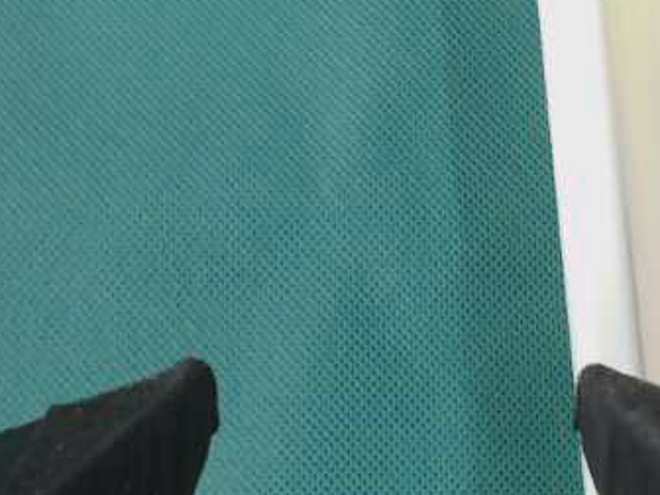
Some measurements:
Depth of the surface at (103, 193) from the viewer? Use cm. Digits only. 24.2
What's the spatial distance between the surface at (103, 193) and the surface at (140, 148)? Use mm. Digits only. 11
